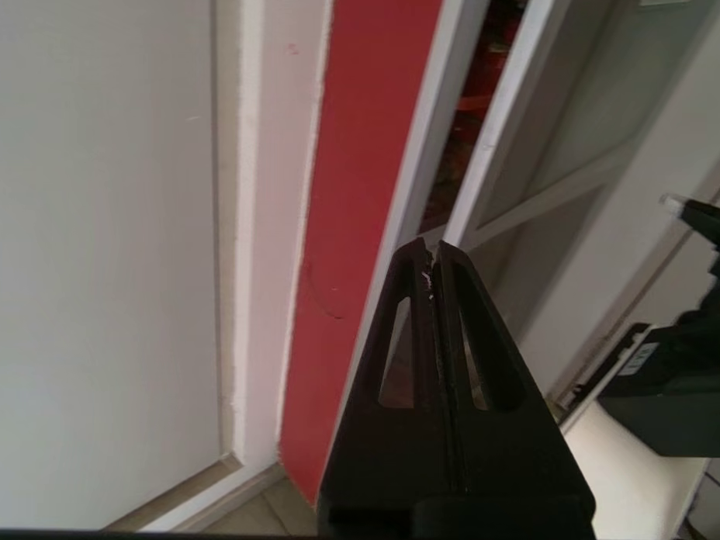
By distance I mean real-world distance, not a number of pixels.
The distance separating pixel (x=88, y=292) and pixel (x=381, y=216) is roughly 35.2 cm.
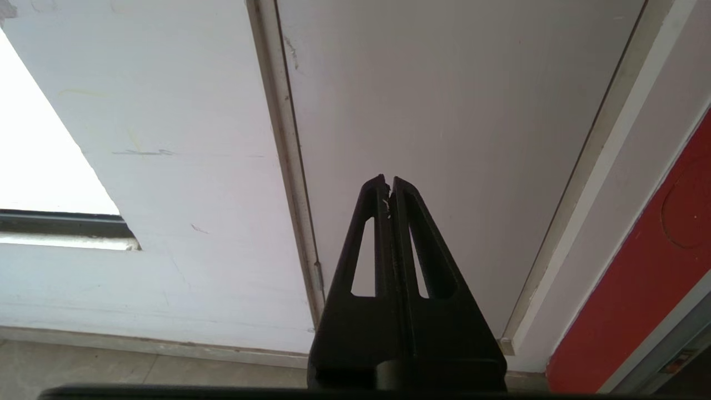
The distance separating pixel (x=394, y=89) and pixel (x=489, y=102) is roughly 14.5 cm.
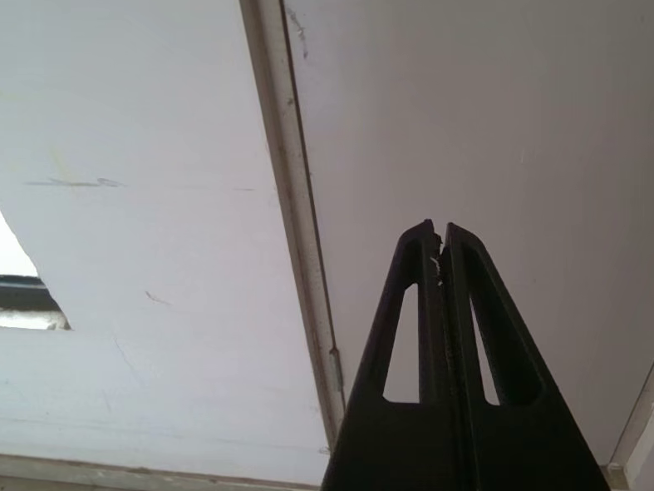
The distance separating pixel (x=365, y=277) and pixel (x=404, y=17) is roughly 33.5 cm.
